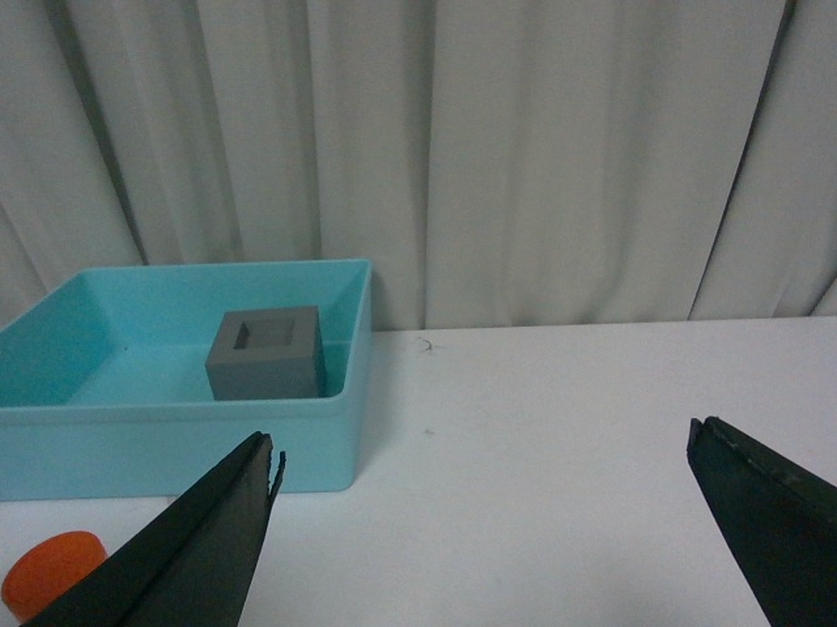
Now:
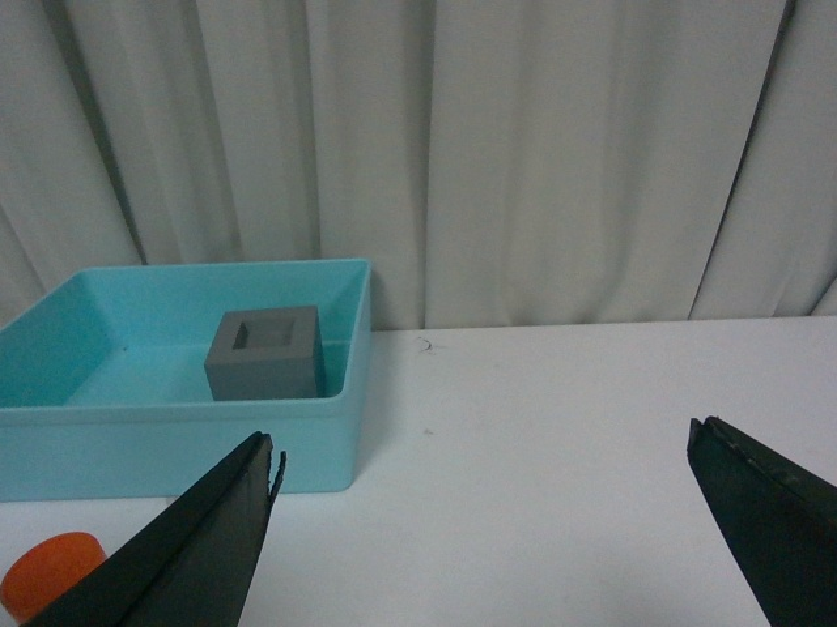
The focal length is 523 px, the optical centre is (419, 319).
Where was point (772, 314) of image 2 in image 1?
[772, 314]
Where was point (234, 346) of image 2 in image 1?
[235, 346]
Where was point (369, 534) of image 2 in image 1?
[369, 534]
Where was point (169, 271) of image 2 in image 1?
[170, 271]
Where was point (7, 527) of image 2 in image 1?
[8, 526]
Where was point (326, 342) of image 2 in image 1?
[326, 342]
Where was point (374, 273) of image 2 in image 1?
[375, 274]
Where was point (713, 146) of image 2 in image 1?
[713, 147]
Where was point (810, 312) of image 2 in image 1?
[809, 313]
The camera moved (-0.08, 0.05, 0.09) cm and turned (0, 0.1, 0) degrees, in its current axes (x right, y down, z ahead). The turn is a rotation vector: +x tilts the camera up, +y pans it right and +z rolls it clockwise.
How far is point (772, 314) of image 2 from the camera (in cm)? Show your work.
Match in image 1: (772, 314)
Lens distortion: small
Corrected for the turn = (772, 314) rotated by (0, -0.1, 0) degrees = (771, 314)
Disparity in x = 771 - 772 = -1 px, too small to triangulate
Estimated depth ~ 61.6 cm
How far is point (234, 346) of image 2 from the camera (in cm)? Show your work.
Match in image 1: (235, 346)
Lens distortion: small
Corrected for the turn = (235, 346) rotated by (0, -0.1, 0) degrees = (234, 346)
Disparity in x = 234 - 234 = 0 px, too small to triangulate
Estimated depth ~ 45.3 cm
